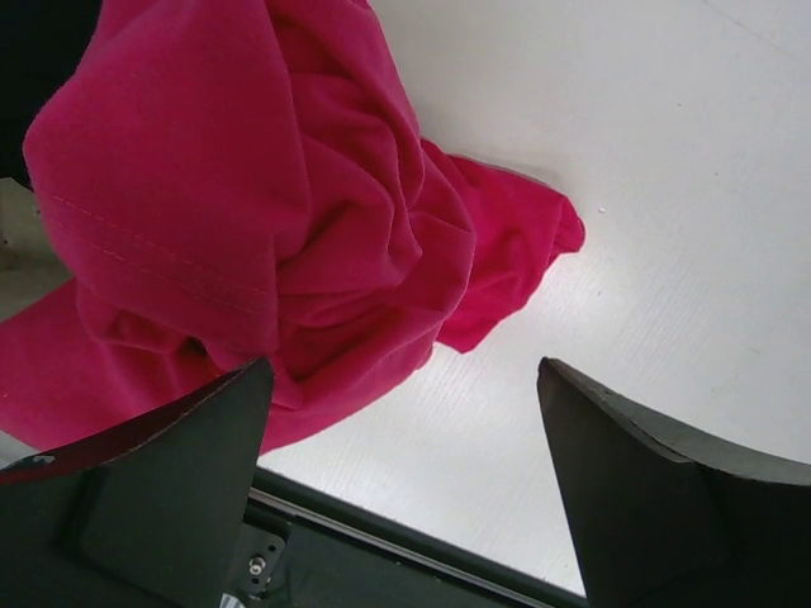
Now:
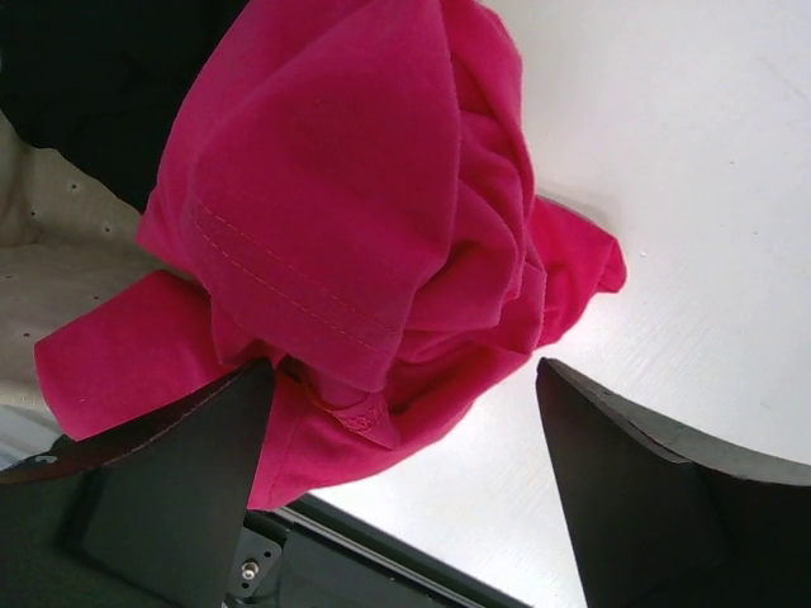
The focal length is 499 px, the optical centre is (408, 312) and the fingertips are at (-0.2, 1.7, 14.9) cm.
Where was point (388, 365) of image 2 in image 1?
[273, 327]
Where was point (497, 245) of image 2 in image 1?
[371, 201]
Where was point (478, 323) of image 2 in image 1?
[371, 282]
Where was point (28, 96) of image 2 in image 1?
out of view
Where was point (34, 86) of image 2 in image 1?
out of view
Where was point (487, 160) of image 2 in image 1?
[349, 119]
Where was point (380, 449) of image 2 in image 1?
[283, 409]
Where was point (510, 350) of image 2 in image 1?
[425, 308]
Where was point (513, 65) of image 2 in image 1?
[362, 24]
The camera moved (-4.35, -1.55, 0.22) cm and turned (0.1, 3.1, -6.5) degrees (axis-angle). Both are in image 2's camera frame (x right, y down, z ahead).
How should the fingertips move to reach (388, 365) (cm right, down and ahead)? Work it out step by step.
Match in image 1: (273, 327)
Lens distortion: small
Corrected for the turn = (273, 327) rotated by (-0.1, -3.1, 6.5) degrees = (243, 311)
Parallax in x = 243 - 388 = -145 px
Pixels from centre = 243 - 408 = -165 px
Depth = (focal length × move right - pixels from centre × move ahead) / parallax = (499 × (-4.35) - (-165) × 0.22) / (-145) = (-2170.65 - (-36.3)) / (-145) = -2134.35 / (-145) = 14.7 cm
Right of the camera = (x - centre x) × depth / focal length = (388 - 408) × 14.7 / 499 = -0.6 cm
Down from the camera = (y - centre y) × depth / focal length = (365 - 312) × 14.7 / 499 = 1.6 cm
From the fingertips = (right, down, depth) - fingertips = (-0.6, 1.6, 14.7) - (-0.2, 1.7, 14.9) = (-0.4, -0.1, -0.2) cm
Would the fingertips close on that exact spot? yes
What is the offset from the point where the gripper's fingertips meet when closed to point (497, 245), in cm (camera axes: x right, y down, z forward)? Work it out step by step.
Match in image 1: (371, 201)
Lens distortion: small
Corrected for the turn = (371, 201) rotated by (-0.1, -3.1, 6.5) degrees = (357, 196)
Parallax in x = 357 - 497 = -140 px
Pixels from centre = 357 - 408 = -51 px
Depth = (focal length × move right - pixels from centre × move ahead) / parallax = (499 × (-4.35) - (-51) × 0.22) / (-140) = (-2170.65 - (-11.22)) / (-140) = -2159.43 / (-140) = 15.4 cm
Right of the camera = (x - centre x) × depth / focal length = (497 - 408) × 15.4 / 499 = 2.7 cm
Down from the camera = (y - centre y) × depth / focal length = (245 - 312) × 15.4 / 499 = -2.1 cm
From the fingertips = (right, down, depth) - fingertips = (2.7, -2.1, 15.4) - (-0.2, 1.7, 14.9) = (2.9, -3.8, 0.5) cm
Would the fingertips close on that exact spot? no
